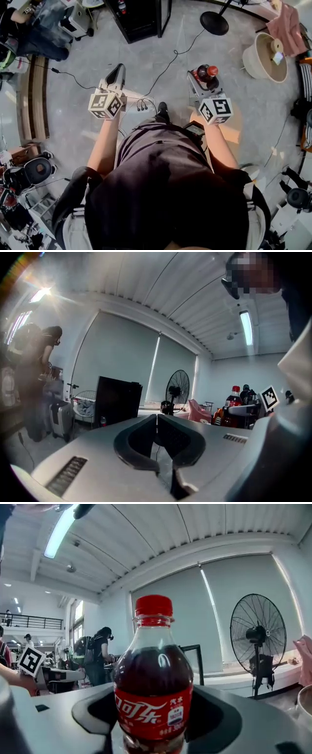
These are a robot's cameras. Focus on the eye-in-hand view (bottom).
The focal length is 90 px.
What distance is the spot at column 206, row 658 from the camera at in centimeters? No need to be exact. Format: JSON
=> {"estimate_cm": 148}
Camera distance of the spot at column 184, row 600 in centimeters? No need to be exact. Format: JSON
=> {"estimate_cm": 178}
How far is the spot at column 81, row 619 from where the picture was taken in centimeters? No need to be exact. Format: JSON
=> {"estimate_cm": 405}
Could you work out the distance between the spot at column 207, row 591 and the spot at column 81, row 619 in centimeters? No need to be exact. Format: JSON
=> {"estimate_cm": 531}
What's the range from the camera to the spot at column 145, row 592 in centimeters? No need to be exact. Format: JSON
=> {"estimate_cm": 225}
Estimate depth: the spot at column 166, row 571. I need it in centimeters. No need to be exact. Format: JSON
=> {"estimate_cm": 191}
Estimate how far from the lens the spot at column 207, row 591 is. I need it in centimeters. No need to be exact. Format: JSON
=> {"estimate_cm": 159}
